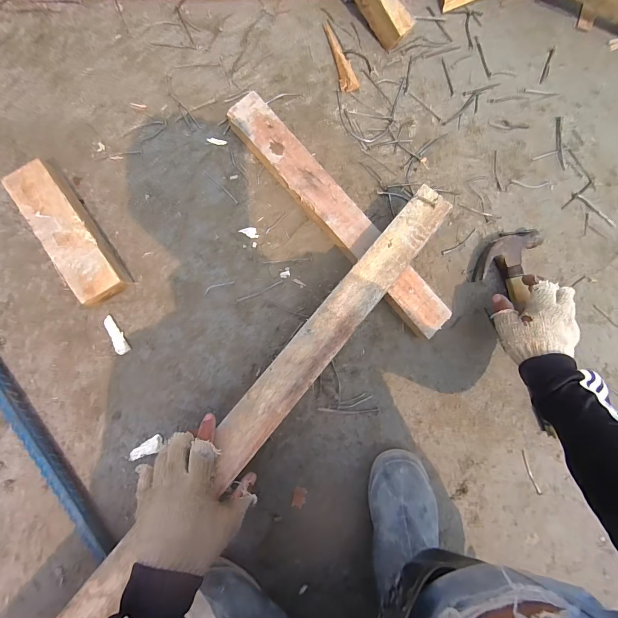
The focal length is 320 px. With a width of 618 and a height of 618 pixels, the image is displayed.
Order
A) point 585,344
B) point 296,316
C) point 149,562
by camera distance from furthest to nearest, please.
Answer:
1. point 585,344
2. point 296,316
3. point 149,562

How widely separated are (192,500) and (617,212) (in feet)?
2.65

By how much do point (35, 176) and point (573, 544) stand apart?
101.3 centimetres

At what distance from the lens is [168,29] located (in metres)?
0.53

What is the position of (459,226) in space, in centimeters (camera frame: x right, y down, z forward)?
(26.0, -14.3, 55.3)

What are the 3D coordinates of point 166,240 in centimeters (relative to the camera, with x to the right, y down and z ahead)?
(-22.4, -10.7, 50.4)

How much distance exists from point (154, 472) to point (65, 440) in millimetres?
200

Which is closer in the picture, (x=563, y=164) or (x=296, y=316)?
(x=296, y=316)

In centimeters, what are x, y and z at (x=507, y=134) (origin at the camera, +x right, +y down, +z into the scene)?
(35.4, -31.2, 57.3)

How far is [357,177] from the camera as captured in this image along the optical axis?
53.7 centimetres

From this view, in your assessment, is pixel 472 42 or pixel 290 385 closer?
pixel 290 385

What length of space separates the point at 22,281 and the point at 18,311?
0.04 metres

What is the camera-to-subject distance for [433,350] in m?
0.53

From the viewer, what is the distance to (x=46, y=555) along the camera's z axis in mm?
462

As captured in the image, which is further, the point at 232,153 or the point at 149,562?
the point at 232,153

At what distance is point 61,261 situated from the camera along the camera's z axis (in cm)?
43.9

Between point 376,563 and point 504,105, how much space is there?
30.73 inches

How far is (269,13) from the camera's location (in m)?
0.55

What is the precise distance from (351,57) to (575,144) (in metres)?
0.43

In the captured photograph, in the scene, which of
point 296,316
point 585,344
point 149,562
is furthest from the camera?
point 585,344

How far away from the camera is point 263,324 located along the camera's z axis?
50.7cm

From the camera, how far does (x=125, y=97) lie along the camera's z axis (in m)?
0.51

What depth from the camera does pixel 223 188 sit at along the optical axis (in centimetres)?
51.5
